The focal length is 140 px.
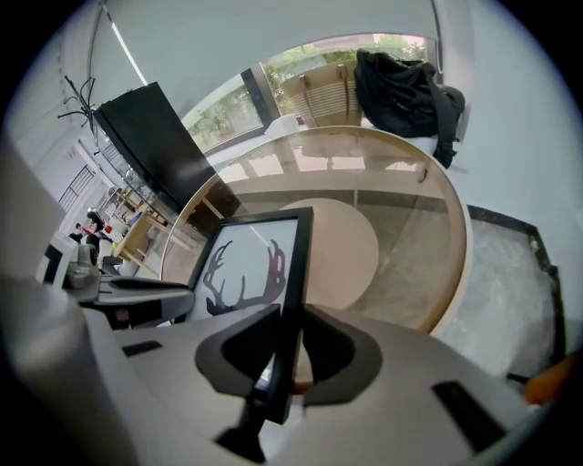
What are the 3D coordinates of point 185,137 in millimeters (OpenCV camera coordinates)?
(-622, -541, 578)

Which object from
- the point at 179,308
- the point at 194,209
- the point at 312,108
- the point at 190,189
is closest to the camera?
the point at 179,308

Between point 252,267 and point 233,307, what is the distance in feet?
0.15

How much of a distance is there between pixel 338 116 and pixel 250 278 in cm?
63.4

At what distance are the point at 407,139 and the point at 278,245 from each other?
1.895 ft

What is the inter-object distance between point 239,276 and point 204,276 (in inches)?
1.99

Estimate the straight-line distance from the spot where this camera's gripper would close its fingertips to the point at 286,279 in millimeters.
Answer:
15

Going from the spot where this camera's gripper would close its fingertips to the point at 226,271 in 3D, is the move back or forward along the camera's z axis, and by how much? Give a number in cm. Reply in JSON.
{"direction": "forward", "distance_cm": 3.0}

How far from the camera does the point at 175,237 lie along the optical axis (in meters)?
0.28

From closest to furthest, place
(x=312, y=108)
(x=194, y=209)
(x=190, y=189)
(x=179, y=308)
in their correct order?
1. (x=179, y=308)
2. (x=194, y=209)
3. (x=312, y=108)
4. (x=190, y=189)

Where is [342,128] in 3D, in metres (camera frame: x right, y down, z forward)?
(0.149, -0.308, 0.342)

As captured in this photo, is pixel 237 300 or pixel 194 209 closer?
pixel 237 300

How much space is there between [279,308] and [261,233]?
77mm

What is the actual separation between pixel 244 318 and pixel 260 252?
0.07 m

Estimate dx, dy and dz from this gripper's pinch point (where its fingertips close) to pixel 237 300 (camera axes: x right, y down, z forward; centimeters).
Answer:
(-4.9, 1.6, 1.6)

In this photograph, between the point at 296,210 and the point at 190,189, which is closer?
the point at 296,210

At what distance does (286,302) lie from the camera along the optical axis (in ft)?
0.36

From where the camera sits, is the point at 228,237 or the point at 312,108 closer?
the point at 228,237

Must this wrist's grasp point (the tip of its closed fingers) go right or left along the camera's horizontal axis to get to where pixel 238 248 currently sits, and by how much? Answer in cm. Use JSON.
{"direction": "left", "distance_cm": 5.3}

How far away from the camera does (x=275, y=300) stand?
11.5 centimetres

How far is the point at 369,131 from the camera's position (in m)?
0.29

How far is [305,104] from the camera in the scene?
0.43 m

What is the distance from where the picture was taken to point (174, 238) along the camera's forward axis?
0.918 ft

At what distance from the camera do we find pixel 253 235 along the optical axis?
0.14 metres

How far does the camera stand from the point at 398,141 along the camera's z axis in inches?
9.19

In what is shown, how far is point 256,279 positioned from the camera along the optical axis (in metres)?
0.13

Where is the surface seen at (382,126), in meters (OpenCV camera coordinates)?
(0.324, -0.385, 0.375)
